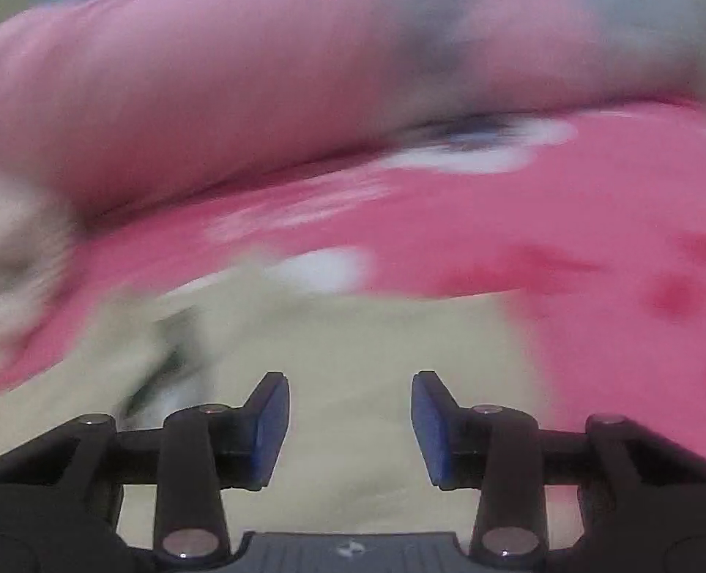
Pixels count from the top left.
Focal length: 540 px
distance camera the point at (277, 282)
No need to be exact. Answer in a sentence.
The point at (277, 282) sits 40 centimetres from the camera.

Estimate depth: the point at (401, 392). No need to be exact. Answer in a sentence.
Seen from the camera, the point at (401, 392) lies at a depth of 31 centimetres.

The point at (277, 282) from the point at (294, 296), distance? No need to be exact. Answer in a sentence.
Taking depth into account, the point at (277, 282) and the point at (294, 296) are 2 centimetres apart.

